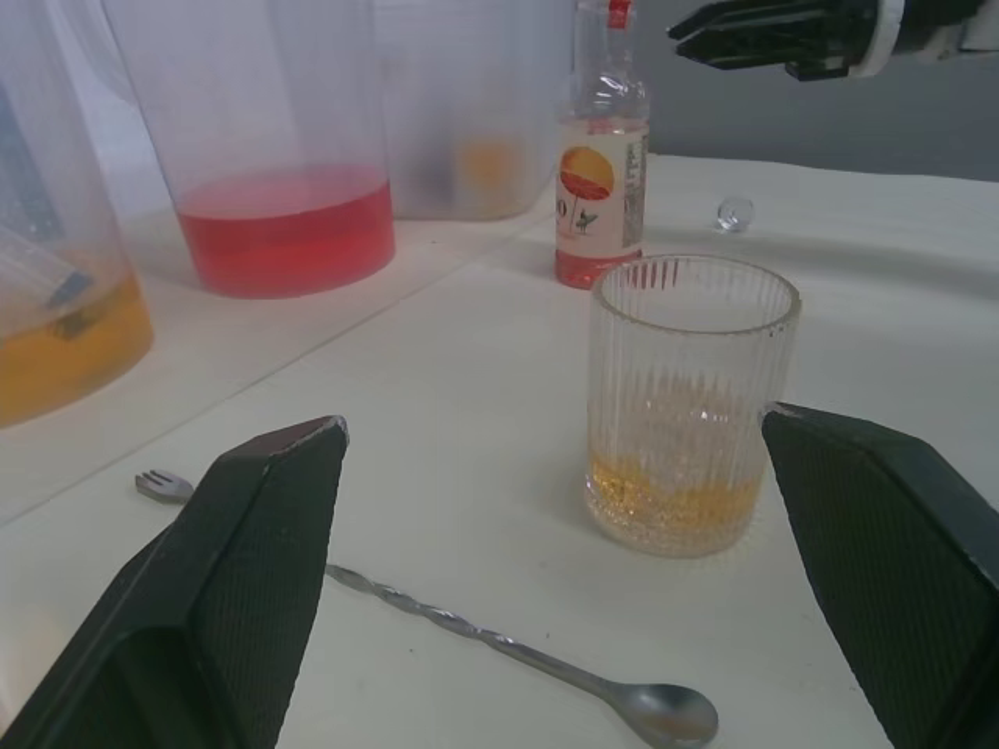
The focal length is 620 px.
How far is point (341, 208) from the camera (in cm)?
44.2
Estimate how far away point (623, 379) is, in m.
0.207
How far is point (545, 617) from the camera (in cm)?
21.1
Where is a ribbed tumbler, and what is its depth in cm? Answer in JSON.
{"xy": [690, 403], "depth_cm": 19.8}
